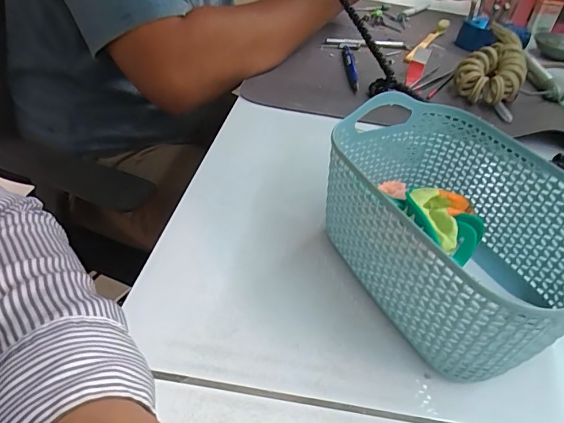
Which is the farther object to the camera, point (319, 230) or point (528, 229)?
point (319, 230)

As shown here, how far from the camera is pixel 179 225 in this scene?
30.5 centimetres

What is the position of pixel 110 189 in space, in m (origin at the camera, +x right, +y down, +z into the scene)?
(-0.228, -0.030, 0.574)

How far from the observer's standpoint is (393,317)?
0.797 feet

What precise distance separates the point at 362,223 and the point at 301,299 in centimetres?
6.4

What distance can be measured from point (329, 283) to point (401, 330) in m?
0.057

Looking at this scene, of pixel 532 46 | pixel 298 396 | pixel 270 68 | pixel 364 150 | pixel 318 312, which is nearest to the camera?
pixel 298 396

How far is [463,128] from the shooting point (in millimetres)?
289

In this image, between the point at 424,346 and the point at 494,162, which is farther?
the point at 494,162

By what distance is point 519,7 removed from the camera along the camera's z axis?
73.2 centimetres

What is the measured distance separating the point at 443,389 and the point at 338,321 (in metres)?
0.068

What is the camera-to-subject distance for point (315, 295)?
0.269 m

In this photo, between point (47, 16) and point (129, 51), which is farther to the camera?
point (47, 16)

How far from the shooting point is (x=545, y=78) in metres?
0.512

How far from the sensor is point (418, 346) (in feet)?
0.756

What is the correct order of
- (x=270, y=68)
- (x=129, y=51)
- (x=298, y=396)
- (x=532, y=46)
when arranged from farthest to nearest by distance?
(x=532, y=46), (x=270, y=68), (x=129, y=51), (x=298, y=396)

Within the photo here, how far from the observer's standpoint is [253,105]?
444 mm

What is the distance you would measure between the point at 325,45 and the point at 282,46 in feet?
0.334

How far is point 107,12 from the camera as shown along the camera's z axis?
44.2 cm

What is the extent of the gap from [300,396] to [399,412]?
5.1 cm

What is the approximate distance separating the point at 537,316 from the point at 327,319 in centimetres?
11.9

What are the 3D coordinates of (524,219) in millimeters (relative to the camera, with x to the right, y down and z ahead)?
(158, 5, 268)

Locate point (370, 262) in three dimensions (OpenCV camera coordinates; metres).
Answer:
(0.052, 0.030, 0.247)
